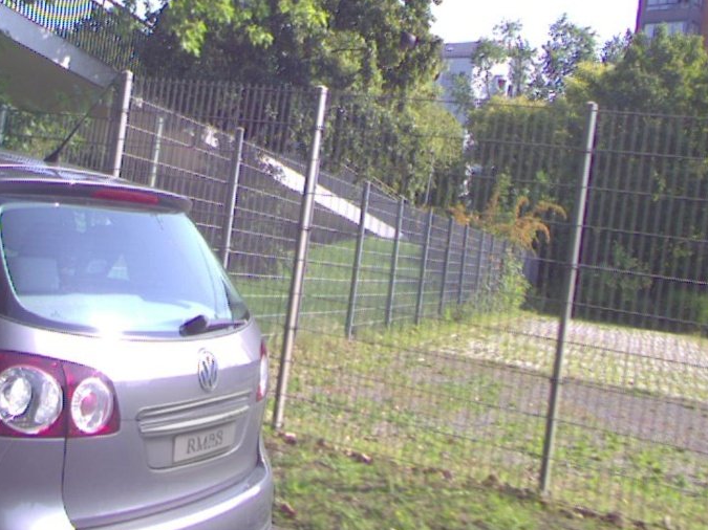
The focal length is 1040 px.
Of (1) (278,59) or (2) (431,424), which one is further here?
(1) (278,59)

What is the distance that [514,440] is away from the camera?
873 centimetres

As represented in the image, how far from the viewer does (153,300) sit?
3127mm

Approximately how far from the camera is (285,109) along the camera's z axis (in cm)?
1886

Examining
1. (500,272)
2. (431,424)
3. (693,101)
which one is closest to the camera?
(431,424)

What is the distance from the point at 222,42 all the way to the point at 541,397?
411 inches

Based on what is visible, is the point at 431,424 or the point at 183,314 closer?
the point at 183,314

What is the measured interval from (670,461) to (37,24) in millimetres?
12919

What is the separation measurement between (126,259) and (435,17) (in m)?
19.9

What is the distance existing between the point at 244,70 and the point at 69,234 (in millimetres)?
16445

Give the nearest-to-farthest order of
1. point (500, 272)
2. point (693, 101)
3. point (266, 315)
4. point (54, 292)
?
point (54, 292), point (266, 315), point (500, 272), point (693, 101)

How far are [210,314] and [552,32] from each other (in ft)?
251

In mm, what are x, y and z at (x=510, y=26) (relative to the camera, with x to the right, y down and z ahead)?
(10964, -16672, 77356)

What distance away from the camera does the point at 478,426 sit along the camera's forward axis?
914 centimetres

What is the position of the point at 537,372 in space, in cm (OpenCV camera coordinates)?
(245, 141, 1512)

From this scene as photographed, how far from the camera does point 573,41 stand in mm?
75611

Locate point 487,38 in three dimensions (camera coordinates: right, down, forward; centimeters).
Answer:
(982, -1669, 8103)

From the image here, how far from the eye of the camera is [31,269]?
245 cm

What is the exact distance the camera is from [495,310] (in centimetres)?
3003

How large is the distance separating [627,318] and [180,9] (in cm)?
3399

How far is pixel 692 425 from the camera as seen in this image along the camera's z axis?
11.9 metres

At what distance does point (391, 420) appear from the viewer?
8663 millimetres

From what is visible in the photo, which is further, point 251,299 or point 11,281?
point 251,299
